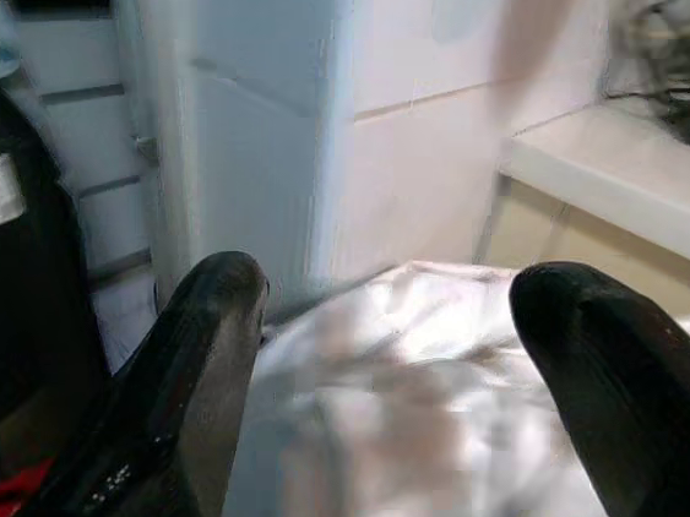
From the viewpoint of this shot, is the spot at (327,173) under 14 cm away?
no

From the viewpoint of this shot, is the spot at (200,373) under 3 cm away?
no

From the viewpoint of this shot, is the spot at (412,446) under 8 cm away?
no

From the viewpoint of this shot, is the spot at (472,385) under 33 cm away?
yes

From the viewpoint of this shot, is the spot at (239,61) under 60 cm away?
yes

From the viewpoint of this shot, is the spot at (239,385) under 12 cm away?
yes

